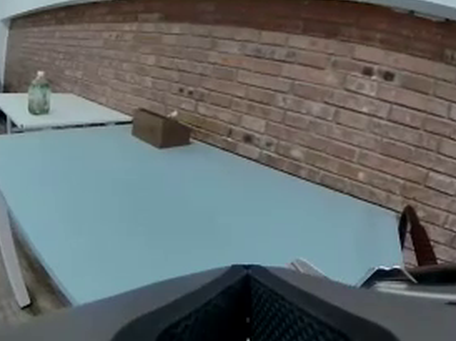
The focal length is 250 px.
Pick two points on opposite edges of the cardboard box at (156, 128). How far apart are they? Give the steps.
Actual size ≈ 23.3 cm
Edge pixels: (133, 123), (190, 136)
Size in the image = sqrt((190 - 133)^2 + (136 - 123)^2) = 58 px
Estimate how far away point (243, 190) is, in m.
0.722
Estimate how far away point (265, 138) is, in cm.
97.5
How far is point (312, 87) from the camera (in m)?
0.871
